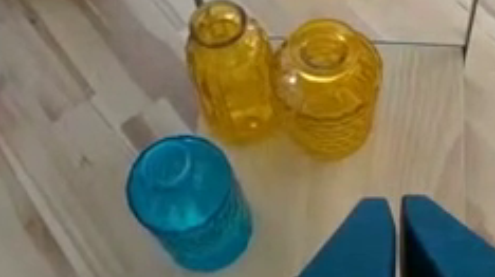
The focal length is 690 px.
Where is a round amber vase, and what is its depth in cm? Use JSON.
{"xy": [227, 37], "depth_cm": 42.3}
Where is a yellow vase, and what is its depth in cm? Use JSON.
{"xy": [326, 64], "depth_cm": 41.9}
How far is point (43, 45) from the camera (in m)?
0.614
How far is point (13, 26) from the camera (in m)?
0.626
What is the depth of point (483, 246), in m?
0.085
